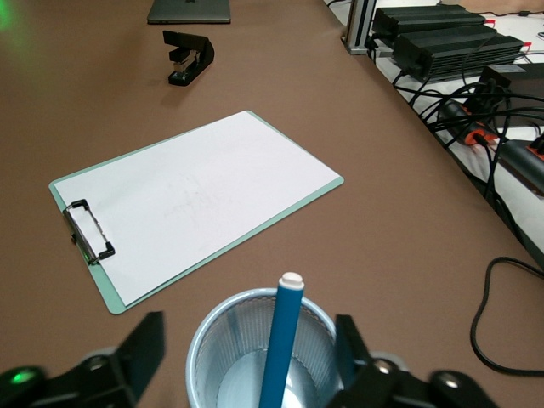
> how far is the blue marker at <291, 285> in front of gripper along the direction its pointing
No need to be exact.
0.03 meters along the approach axis.
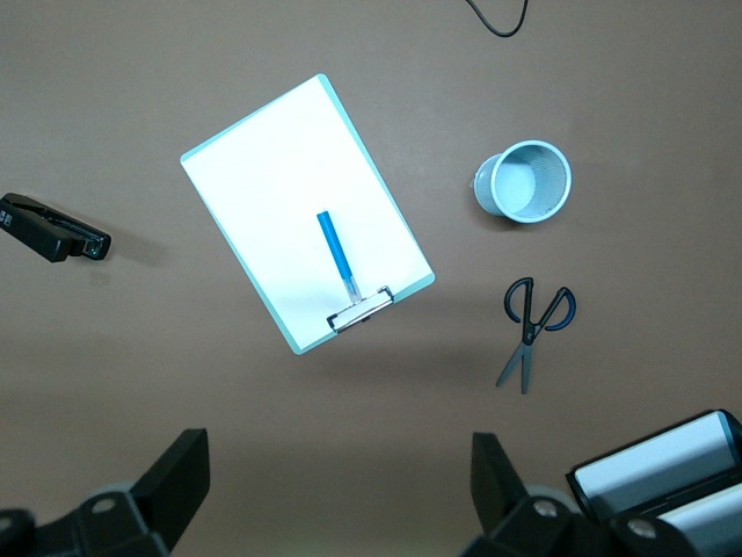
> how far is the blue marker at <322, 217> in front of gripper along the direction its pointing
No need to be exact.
0.43 meters along the approach axis.
